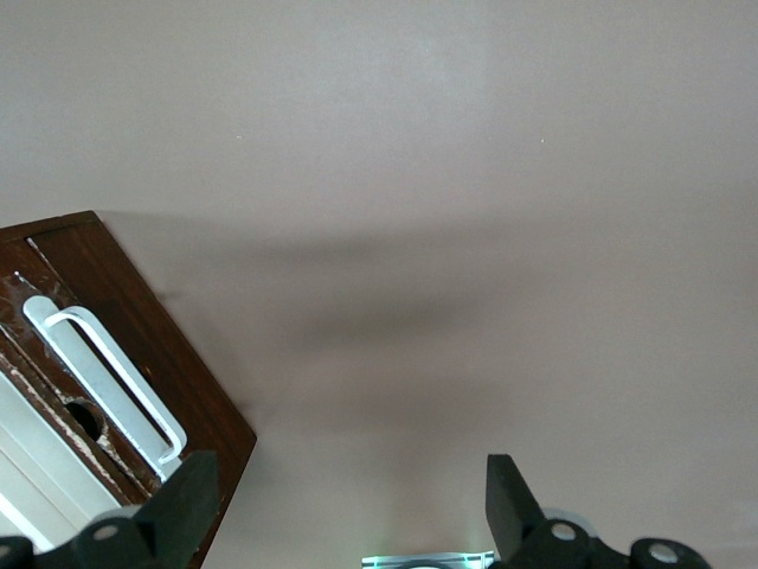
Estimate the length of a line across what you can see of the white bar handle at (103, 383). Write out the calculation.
Actual span ≈ 4.4 cm
Edges: (90, 395), (129, 362)
Apparent span = √((129 - 90)² + (395 - 362)²) = 51 px
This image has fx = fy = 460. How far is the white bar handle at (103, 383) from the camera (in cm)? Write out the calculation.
Distance = focal length · actual span / apparent span = 460 · 4.4 / 51 = 39.7 cm
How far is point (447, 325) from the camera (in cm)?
57.4
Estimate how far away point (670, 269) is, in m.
0.55
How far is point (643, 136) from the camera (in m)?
0.50
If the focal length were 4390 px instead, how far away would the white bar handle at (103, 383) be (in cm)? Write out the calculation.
Distance = focal length · actual span / apparent span = 4390 · 4.4 / 51 = 378.7 cm
